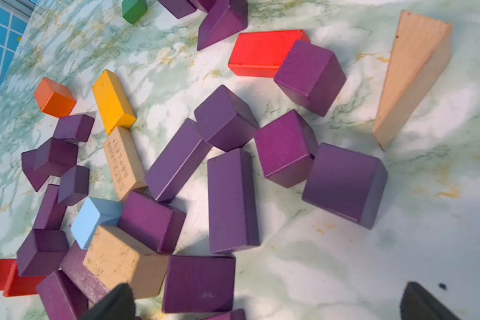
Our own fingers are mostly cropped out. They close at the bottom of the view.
Q1. Looking down the gripper's axis, how far ahead of the tips is the small purple cube at pixel (224, 114)? Round it.
A1. Approx. 0.11 m.

Q2. Looking down the gripper's axis, how far ahead of the tips is the purple brick at pixel (232, 190)? Round it.
A2. Approx. 0.08 m.

Q3. How far is the small purple cube at pixel (224, 114) displaced vertically from the end effector's aim, in the end effector frame? Round it.
A3. Up by 0.02 m.

Q4. What's the horizontal offset of the purple brick at pixel (232, 190) from the tool tip in this view? Round it.
A4. Left by 0.02 m.

